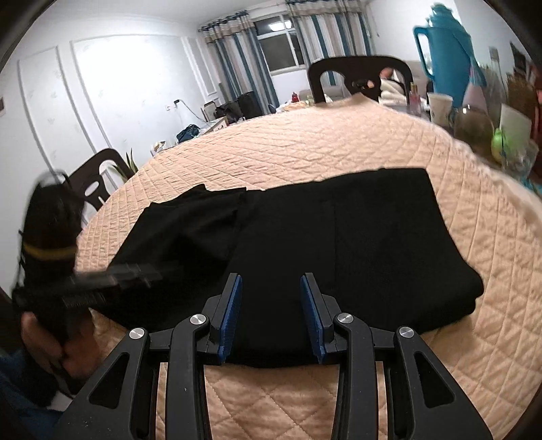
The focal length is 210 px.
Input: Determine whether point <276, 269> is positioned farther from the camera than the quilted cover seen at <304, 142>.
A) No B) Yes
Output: A
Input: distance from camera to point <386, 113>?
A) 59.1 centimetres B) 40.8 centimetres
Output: B
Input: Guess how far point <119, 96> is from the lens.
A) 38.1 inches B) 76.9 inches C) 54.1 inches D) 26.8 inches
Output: C
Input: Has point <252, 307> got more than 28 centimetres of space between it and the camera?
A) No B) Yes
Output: A
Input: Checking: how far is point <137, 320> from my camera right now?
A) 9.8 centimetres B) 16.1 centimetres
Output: B
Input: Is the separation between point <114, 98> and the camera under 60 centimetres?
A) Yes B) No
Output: B
